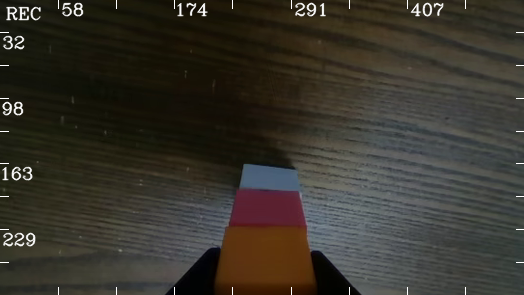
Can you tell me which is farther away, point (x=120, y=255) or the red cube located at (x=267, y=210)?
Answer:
Point (x=120, y=255)
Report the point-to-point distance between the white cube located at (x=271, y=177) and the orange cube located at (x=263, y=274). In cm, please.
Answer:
6.5 centimeters
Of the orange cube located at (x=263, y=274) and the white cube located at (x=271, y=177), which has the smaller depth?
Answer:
The orange cube
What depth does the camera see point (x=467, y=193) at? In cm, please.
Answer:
15.5 centimeters
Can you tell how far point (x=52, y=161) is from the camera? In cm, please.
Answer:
15.1 centimeters
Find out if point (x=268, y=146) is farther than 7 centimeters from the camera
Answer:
Yep
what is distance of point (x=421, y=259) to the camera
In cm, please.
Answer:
16.5 centimeters
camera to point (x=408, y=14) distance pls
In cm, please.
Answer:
13.2 centimeters
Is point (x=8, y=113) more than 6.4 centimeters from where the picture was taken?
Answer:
Yep
